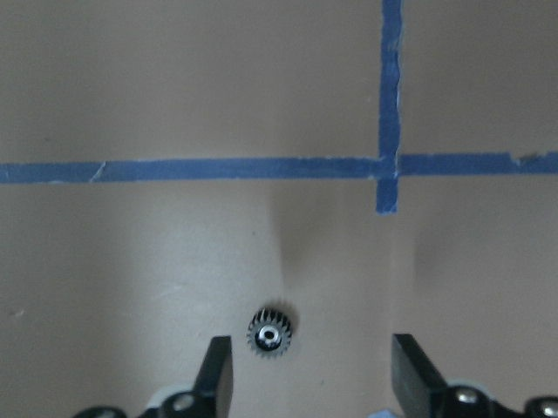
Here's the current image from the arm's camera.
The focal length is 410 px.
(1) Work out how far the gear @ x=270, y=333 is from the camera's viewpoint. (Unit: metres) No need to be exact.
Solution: approximately 0.20 metres
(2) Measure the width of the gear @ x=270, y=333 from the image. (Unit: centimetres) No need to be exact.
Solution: approximately 2 centimetres
